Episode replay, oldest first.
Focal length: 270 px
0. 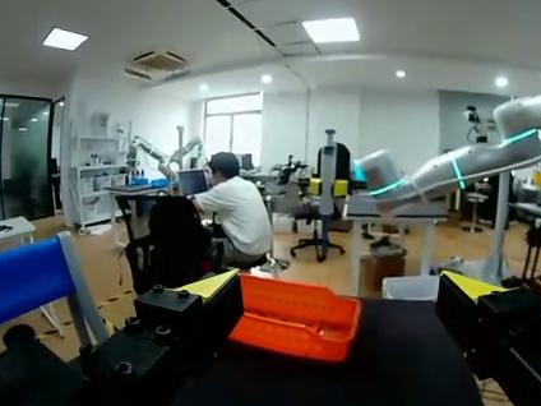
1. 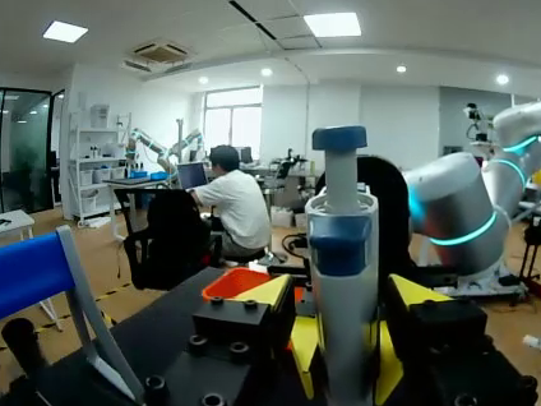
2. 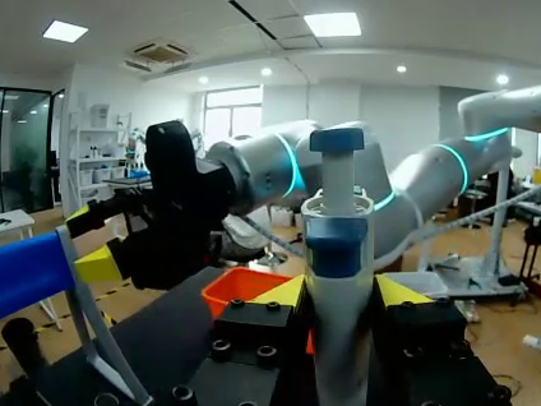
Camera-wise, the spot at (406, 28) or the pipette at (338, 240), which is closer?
The pipette at (338, 240)
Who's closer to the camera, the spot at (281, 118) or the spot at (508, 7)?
The spot at (508, 7)
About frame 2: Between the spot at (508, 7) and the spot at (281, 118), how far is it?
4.61 m
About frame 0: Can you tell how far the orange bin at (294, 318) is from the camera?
0.59 m
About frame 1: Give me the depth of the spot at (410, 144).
4.59 m
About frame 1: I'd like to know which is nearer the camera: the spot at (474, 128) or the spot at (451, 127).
The spot at (474, 128)
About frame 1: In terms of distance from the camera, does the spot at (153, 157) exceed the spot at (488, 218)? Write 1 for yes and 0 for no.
1
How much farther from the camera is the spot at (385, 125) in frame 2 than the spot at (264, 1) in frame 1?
2.49 m
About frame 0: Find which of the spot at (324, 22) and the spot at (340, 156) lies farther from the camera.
The spot at (324, 22)
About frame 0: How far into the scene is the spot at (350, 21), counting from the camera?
2.33 m
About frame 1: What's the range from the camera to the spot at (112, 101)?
4.15 m
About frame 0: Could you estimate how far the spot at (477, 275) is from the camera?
1.76 m
